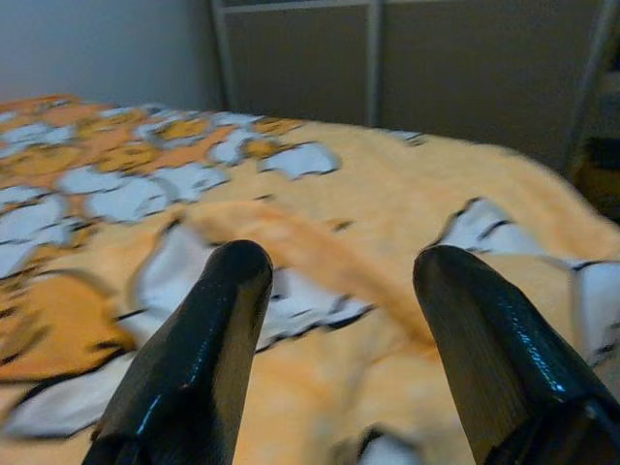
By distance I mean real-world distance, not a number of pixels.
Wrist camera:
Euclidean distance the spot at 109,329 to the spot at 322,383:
17.0 centimeters.
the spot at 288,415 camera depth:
21.3 centimeters.
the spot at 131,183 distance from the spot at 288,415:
45.6 centimeters.
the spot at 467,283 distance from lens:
8.2 centimeters.
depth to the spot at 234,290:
7.6 centimeters.
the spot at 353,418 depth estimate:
22.1 centimeters.
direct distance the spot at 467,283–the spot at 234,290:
4.7 centimeters.
